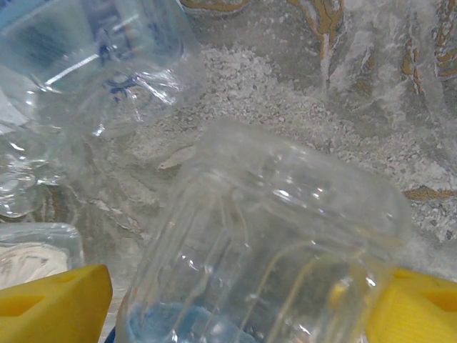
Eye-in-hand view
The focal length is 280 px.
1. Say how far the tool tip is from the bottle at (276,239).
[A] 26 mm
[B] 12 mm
[A]
